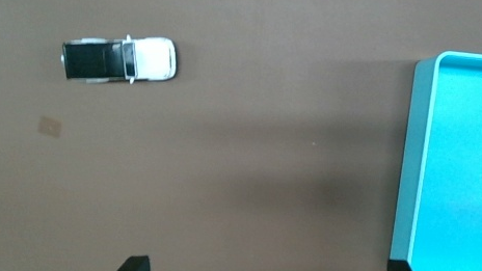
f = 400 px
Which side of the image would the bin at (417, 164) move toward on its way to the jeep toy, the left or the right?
Left.
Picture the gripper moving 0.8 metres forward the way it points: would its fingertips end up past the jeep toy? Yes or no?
Yes.
